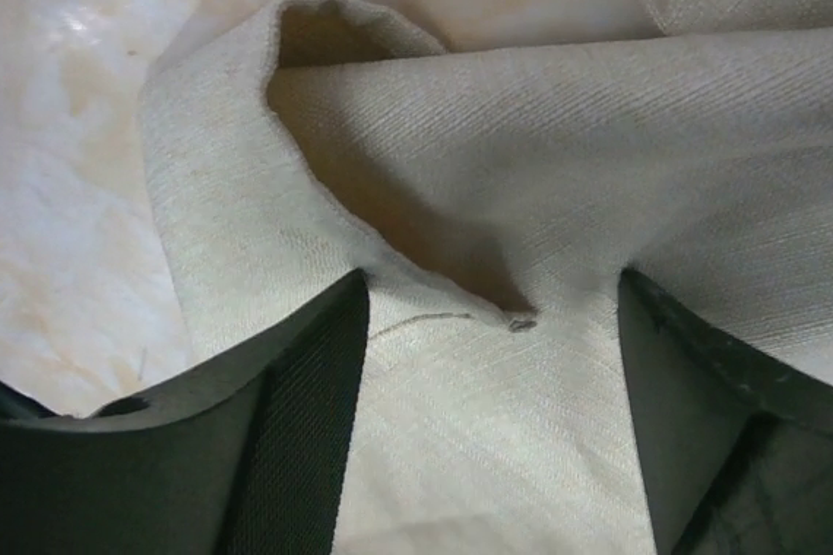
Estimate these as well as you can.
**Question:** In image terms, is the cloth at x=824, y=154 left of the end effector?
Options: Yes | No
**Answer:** No

